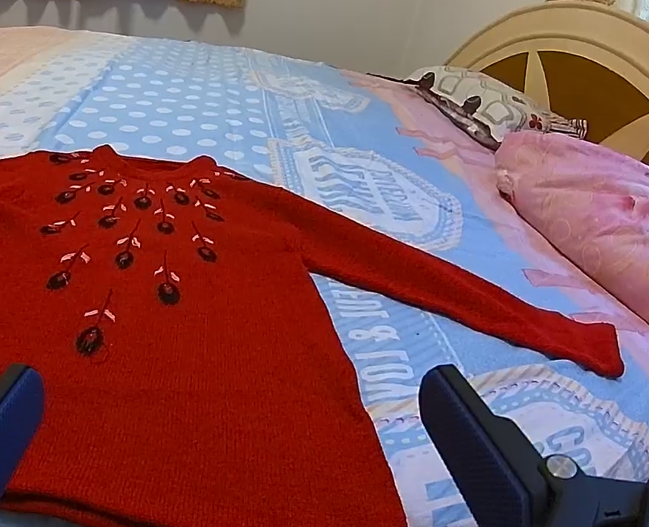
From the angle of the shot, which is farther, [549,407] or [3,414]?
[549,407]

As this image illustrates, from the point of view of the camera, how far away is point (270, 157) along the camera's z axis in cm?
70.8

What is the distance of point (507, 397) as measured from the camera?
13.70 inches

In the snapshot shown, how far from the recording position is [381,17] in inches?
88.02

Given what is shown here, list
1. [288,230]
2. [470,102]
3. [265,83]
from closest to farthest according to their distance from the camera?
1. [288,230]
2. [265,83]
3. [470,102]

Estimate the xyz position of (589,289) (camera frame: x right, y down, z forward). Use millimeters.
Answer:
(406, 43, 605)

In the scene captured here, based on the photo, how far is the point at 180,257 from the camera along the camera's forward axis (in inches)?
16.27

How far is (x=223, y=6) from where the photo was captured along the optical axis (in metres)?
2.038

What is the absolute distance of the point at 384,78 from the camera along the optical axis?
162.7 cm

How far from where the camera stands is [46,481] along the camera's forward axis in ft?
0.599

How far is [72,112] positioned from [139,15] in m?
1.708

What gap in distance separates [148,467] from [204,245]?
0.842ft

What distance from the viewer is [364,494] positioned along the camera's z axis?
0.790ft

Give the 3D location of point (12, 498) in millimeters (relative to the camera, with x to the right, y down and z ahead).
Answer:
(-153, 128, 172)

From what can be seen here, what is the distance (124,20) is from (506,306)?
230.1 centimetres

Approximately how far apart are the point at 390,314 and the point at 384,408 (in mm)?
125

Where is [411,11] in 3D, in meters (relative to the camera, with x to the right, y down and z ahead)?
(0.551, -1.384, 2.249)

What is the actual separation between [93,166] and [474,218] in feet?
1.940

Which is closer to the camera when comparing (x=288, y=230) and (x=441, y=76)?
(x=288, y=230)

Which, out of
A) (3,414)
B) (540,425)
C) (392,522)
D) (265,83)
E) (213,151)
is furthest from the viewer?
(265,83)

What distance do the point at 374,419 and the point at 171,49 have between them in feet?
4.291

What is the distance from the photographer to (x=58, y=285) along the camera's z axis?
13.06 inches

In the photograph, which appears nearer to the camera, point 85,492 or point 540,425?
point 85,492
